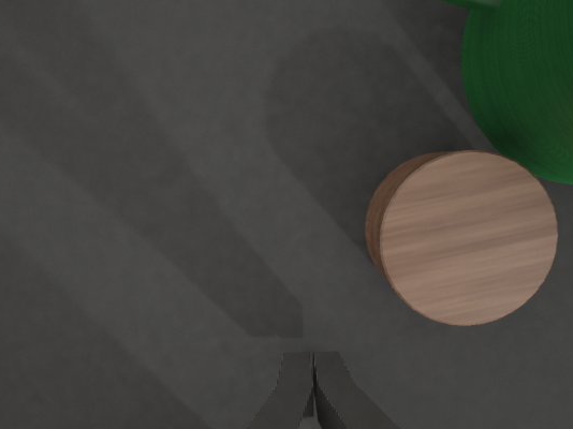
Could you work out the distance between the cylinder at [463, 235] and the surface at [217, 26]? Use m. Just the number.
Answer: 0.089
Can you tell how far the surface at [293, 267] is from the camera? Use m. Just the number.
Answer: 0.138
Between the surface at [473, 144] and the surface at [292, 130], what's the distance? Use m. Just the number.
Answer: 0.054
The surface at [309, 134] is how far from the camera? Use m. Just the number.
Answer: 0.133
The cylinder at [463, 235] or the surface at [186, 111], farther from camera?
Answer: surface at [186, 111]
Would you say the surface at [473, 144] lies more than 0.091 m from where the camera is? True or false?
Answer: true
